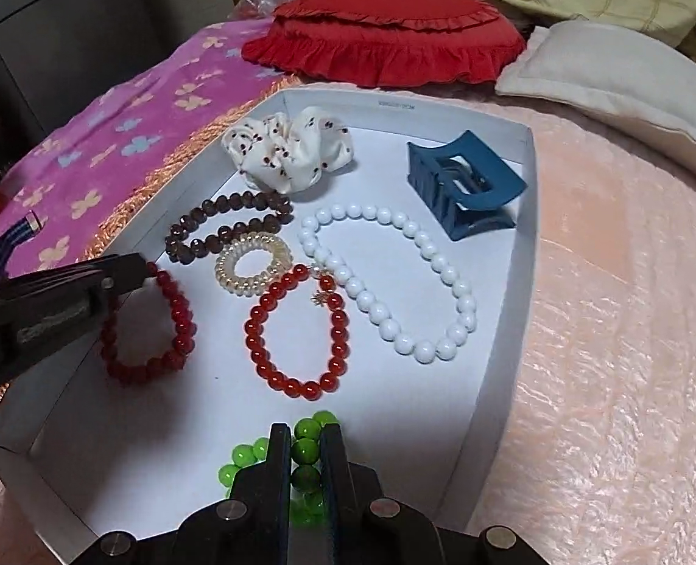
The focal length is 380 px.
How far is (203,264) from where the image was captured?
204 mm

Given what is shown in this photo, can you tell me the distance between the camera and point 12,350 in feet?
0.204

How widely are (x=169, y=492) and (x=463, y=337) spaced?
14.8cm

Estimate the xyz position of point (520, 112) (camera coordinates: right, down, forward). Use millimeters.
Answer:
(170, -169, 311)

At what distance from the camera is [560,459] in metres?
0.130

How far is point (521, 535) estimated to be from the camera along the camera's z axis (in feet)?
0.367

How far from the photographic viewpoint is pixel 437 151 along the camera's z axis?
22.3 cm

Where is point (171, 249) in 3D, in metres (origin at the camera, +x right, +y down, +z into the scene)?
(-0.105, -0.023, 0.209)

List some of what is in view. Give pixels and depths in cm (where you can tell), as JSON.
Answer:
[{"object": "brown bracelet", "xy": [226, 225]}, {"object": "scrunchie", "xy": [287, 146], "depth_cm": 20.9}, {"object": "white bead string", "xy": [415, 286]}, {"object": "green bead bracelet", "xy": [305, 450]}, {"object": "white tray", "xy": [202, 414], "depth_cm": 15.0}, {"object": "dark red bead bracelet", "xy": [147, 329]}]

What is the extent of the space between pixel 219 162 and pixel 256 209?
0.186 ft

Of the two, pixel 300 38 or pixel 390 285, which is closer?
pixel 390 285

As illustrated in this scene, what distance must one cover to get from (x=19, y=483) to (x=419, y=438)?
0.622 ft

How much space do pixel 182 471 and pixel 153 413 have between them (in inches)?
1.34

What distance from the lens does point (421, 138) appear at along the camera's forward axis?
0.276 metres

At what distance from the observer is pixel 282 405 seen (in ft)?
0.494

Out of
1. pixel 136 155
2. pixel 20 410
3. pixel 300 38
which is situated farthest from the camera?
pixel 300 38

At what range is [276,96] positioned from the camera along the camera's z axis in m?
0.287

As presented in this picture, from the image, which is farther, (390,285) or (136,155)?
(136,155)
